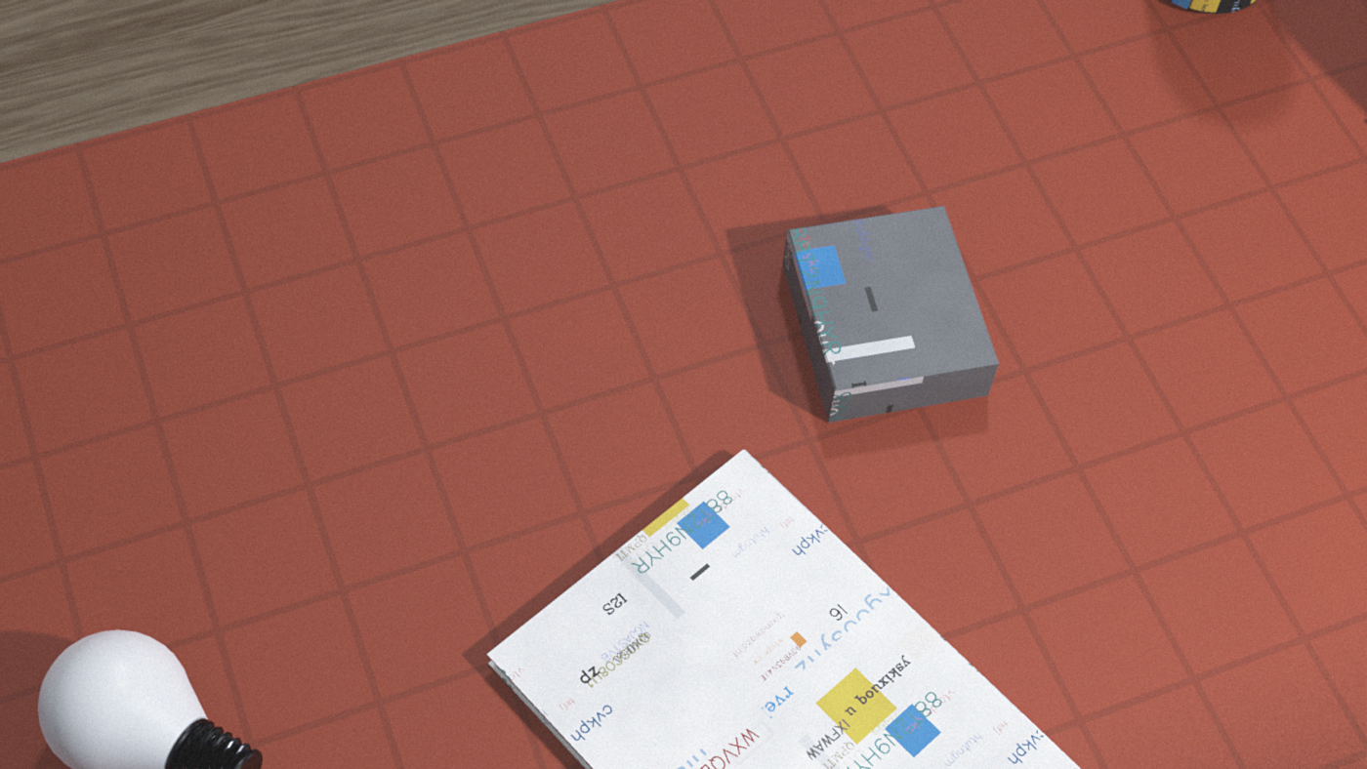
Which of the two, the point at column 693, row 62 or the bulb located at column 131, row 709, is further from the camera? The point at column 693, row 62
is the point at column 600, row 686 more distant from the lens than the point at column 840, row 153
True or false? False
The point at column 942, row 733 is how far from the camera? Around 30.1 in
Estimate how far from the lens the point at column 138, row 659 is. Around 28.5 in
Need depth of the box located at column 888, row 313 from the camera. Around 33.2 in
